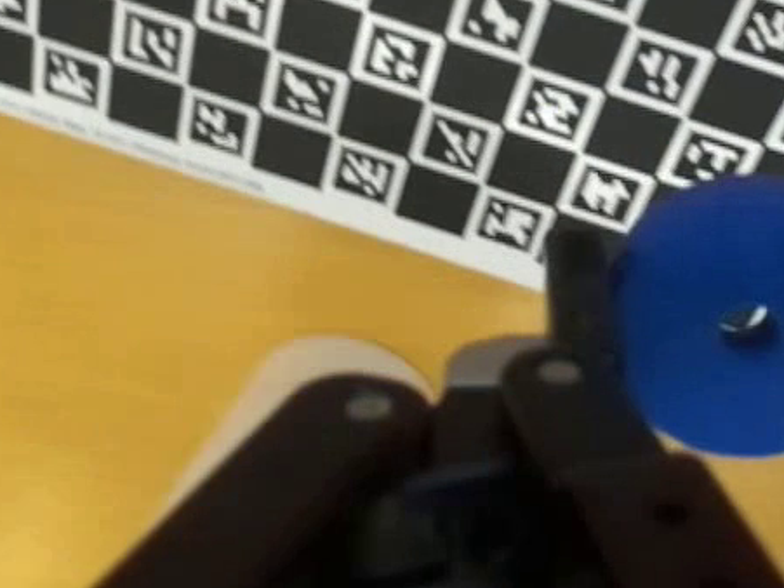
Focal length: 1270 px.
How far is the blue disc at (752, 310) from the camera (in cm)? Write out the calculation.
Actual span ≈ 3.7 cm
Edges: (752, 176), (752, 458)
Apparent span = 458 - 176 = 282 px
Distance = focal length × actual span / apparent span = 1270 × 3.7 / 282 = 16.7 cm
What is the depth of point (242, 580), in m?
0.095
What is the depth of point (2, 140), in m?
0.353
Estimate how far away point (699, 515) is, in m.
0.096
